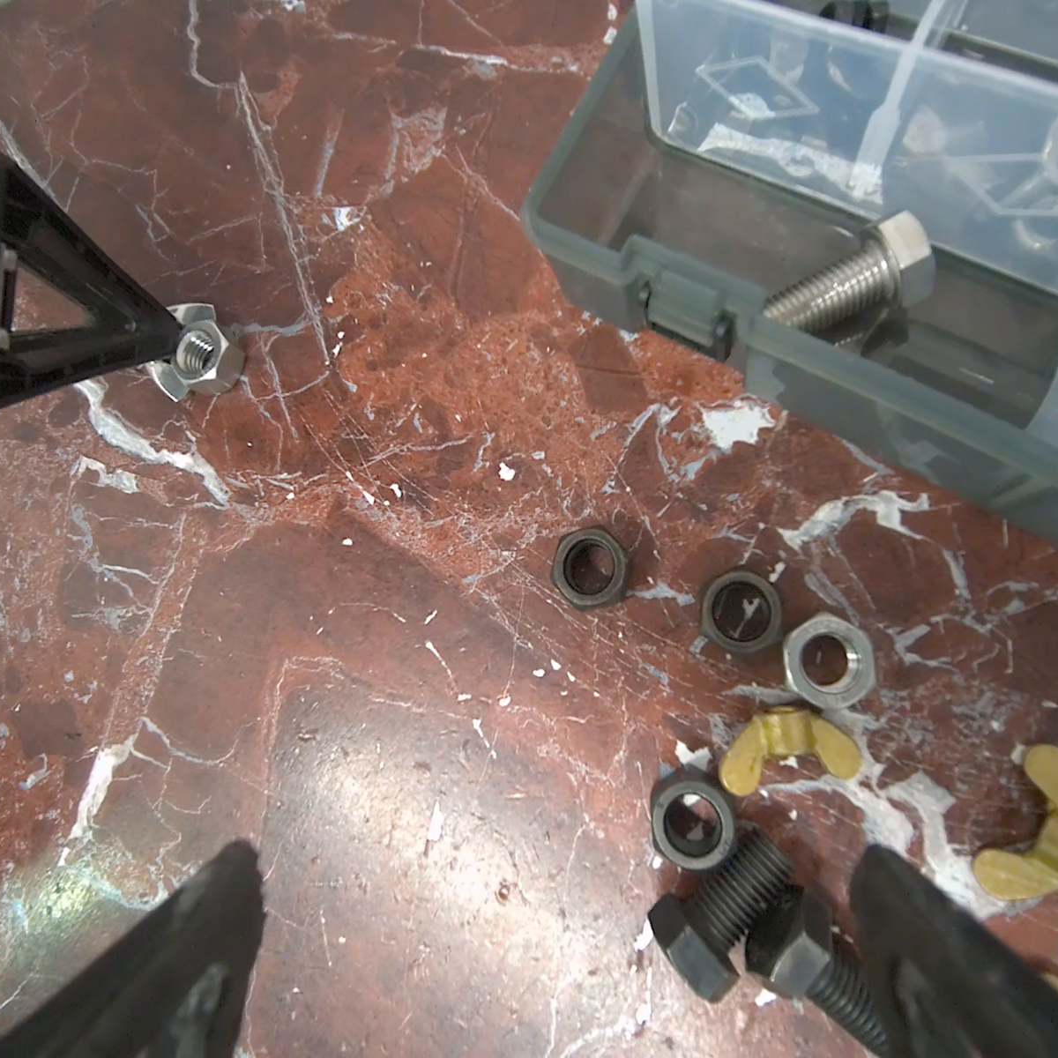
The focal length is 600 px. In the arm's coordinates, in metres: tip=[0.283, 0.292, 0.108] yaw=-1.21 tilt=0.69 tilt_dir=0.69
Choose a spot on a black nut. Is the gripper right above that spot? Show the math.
Black nut: pixel (691, 839)
Going straight down, the gripper lands at: (622, 760)
Error right in the picture ≈ 0.020 m
Error up in the picture ≈ -0.020 m
Picture right, in the arm's axes = (cos(yaw), sin(yaw)) = (cos(-1.21), sin(-1.21)) = (0.353, -0.936)
Picture up, in the arm's axes = (-sin(yaw), cos(yaw)) = (0.936, 0.353)
Move = error right × picture right + error up × picture up = 0.020 × (0.353, -0.936) + (-0.020) × (0.936, 0.353) = (-0.012, -0.026) m
Target = tip + move = (0.283, 0.292) + (-0.012, -0.026) = (0.271, 0.266) m
Length of the move = √((-0.012)² + (-0.026)²) = 0.029 m
Lined up (within 0.02 m)? 0.029 ≥ 0.02, so no
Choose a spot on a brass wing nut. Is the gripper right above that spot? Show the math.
Brass wing nut: pixel (786, 733)
Going straight down, the gripper lands at: (622, 760)
Error right in the picture ≈ 0.047 m
Error up in the picture ≈ 0.011 m
Picture right, in the arm's axes = (cos(yaw), sin(yaw)) = (cos(-1.21), sin(-1.21)) = (0.353, -0.936)
Picture up, in the arm's axes = (-sin(yaw), cos(yaw)) = (0.936, 0.353)
Move = error right × picture right + error up × picture up = 0.047 × (0.353, -0.936) + 0.011 × (0.936, 0.353) = (0.027, -0.040) m
Target = tip + move = (0.283, 0.292) + (0.027, -0.040) = (0.310, 0.252) m
Length of the move = √(0.027² + (-0.040)²) = 0.048 m
Lined up (within 0.02 m)? 0.048 ≥ 0.02, so no
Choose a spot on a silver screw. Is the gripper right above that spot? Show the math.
Silver screw: pixel (885, 273)
Going straight down, the gripper lands at: (622, 760)
Error right in the picture ≈ 0.081 m
Error up in the picture ≈ 0.132 m
Picture right, in the arm's axes = (cos(yaw), sin(yaw)) = (cos(-1.21), sin(-1.21)) = (0.353, -0.936)
Picture up, in the arm's axes = (-sin(yaw), cos(yaw)) = (0.936, 0.353)
Move = error right × picture right + error up × picture up = 0.081 × (0.353, -0.936) + 0.132 × (0.936, 0.353) = (0.152, -0.029) m
Target = tip + move = (0.283, 0.292) + (0.152, -0.029) = (0.435, 0.263) m
Length of the move = √(0.152² + (-0.029)²) = 0.155 m
Lined up (within 0.02 m)? 0.155 ≥ 0.02, so no
